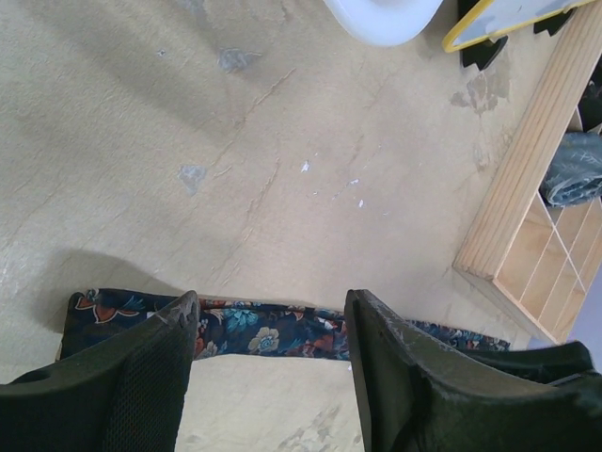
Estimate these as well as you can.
Looking at this photo, what's the depth of the spot at pixel (145, 351)?
97 mm
Tell me how far into the scene the spot at pixel (381, 394) sits, measured from the camera.
111 mm
ok so the spot at pixel (66, 39) and the spot at pixel (574, 289), which one is further away from the camera in this shot
the spot at pixel (574, 289)
Where along the depth axis is the spot at pixel (422, 267), counting from the camera?
425 mm
How far from the camera would you say the spot at pixel (532, 90) is?
480 mm
